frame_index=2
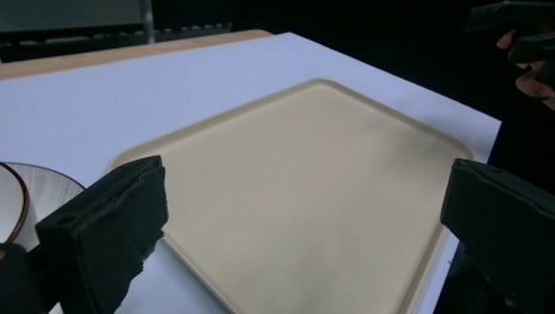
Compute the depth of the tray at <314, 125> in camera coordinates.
383 mm.

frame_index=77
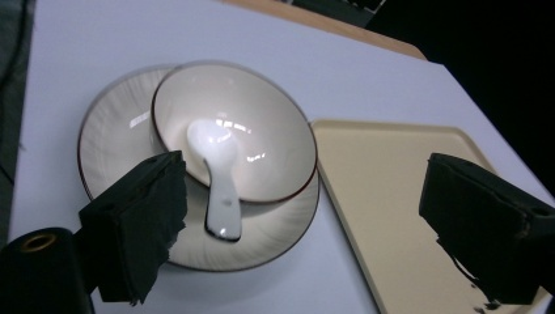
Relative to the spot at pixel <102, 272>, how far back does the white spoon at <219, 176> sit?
That's about 91 mm.

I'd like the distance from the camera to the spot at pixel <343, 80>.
435 mm or so.

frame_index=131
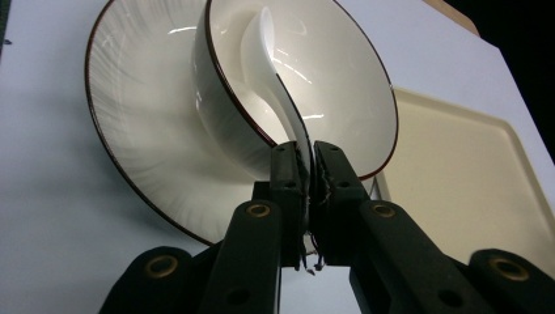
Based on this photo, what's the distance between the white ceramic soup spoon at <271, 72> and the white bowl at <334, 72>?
I get 82 mm.

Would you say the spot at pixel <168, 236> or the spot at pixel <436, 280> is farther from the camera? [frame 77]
the spot at pixel <436, 280>

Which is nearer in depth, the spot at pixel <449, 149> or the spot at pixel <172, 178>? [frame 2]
The spot at pixel <172, 178>, I think.

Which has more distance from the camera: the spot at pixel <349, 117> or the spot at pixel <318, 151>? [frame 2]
The farther one is the spot at pixel <349, 117>.

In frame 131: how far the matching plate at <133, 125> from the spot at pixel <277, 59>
Straight line: 92 mm.

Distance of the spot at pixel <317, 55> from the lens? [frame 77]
Around 439 mm.

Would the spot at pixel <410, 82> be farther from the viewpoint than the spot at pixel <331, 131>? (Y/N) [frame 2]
Y

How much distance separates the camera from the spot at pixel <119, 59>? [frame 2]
I'd estimate 468 mm.

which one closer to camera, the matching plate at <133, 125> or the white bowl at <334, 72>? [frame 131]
The matching plate is closer to the camera.

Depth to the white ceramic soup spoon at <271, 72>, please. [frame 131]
Roughly 110 mm from the viewpoint.

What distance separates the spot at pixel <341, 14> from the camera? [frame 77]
Looks like 2303 mm.

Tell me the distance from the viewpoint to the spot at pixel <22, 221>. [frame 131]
The spot at pixel <22, 221> sits about 112 mm away.

